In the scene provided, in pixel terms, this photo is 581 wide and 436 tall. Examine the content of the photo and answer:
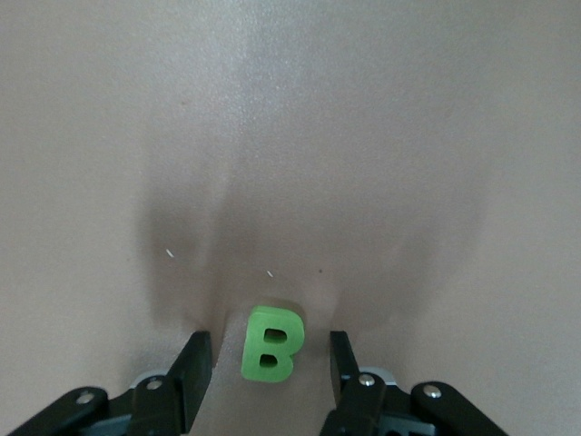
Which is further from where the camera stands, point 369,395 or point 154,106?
point 154,106

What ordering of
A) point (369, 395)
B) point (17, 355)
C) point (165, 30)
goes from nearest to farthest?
point (369, 395)
point (165, 30)
point (17, 355)

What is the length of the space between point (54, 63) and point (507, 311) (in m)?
0.221

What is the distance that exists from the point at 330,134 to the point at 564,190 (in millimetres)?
106

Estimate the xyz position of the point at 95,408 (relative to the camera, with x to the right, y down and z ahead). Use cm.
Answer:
(-5.7, 5.5, 10.1)

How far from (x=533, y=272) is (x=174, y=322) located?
164mm

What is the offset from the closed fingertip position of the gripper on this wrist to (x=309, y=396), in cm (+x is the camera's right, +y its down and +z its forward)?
(1.9, 2.4, 0.2)

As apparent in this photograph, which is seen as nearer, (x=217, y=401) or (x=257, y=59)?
(x=257, y=59)

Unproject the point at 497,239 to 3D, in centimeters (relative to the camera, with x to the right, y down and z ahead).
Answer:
(9.1, 0.9, 15.5)

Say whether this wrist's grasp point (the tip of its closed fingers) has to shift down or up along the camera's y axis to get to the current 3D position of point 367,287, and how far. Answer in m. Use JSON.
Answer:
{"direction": "up", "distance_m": 0.029}

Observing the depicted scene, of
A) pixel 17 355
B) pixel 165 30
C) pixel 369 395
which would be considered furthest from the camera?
pixel 17 355

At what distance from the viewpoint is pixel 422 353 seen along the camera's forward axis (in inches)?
6.45

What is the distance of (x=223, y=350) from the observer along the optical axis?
0.160m

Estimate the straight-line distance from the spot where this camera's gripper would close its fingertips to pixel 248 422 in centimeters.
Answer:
3.9

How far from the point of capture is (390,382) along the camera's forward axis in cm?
16.4

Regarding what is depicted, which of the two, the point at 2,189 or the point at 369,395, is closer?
the point at 369,395

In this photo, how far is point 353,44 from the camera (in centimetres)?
13.9

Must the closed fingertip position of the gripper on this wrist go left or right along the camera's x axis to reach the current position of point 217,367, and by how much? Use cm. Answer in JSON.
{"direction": "left", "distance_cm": 2.4}

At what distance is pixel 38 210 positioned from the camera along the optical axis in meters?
0.146

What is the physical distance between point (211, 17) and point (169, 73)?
0.027 meters

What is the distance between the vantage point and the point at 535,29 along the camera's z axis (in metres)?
0.141

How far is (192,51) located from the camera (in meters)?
0.138

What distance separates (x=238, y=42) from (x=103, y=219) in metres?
0.092

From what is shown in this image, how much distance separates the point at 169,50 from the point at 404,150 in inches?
4.06

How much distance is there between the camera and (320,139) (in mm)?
145

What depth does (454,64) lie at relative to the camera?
5.59 inches

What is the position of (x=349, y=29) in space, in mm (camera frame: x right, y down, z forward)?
(23, -75, 138)
